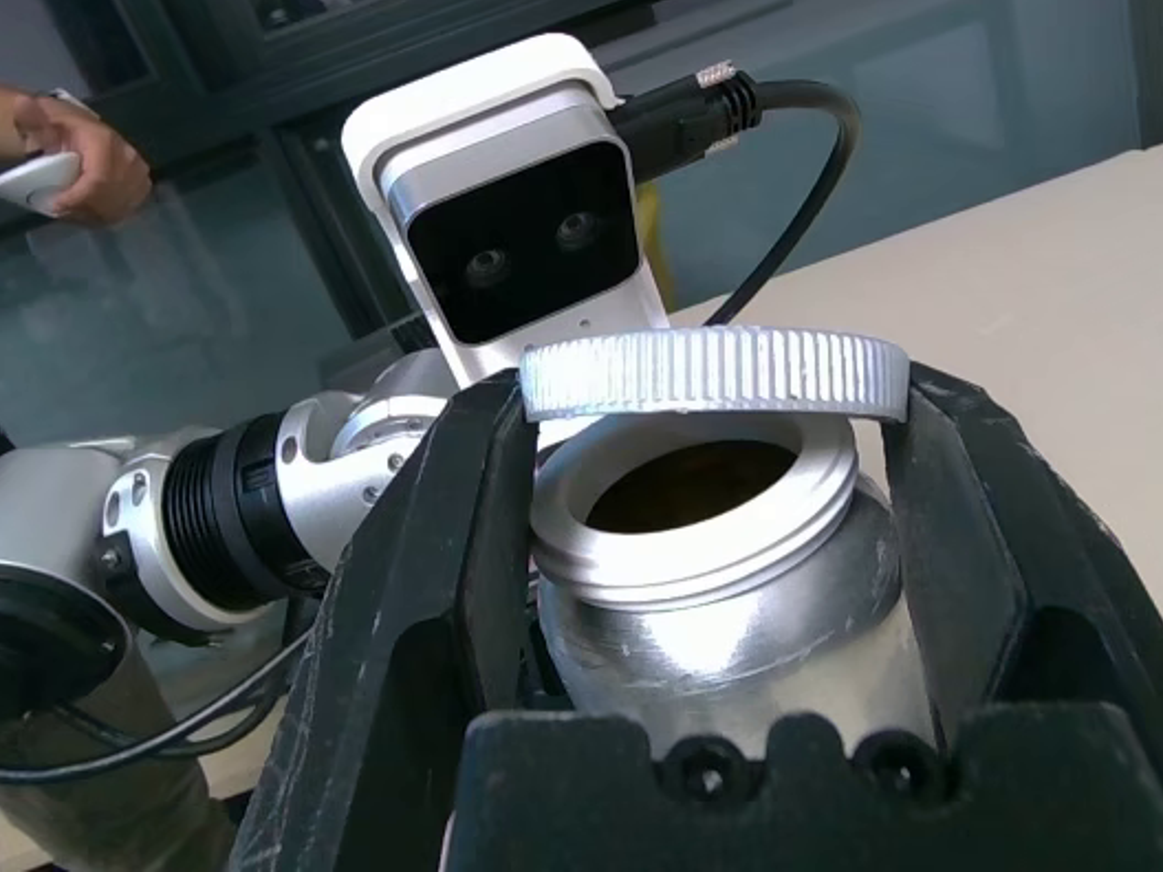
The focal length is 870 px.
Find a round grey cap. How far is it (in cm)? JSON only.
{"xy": [714, 373], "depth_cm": 11.5}
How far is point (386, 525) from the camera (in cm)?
9.4
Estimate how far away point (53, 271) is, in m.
1.049
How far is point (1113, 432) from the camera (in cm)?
37.0
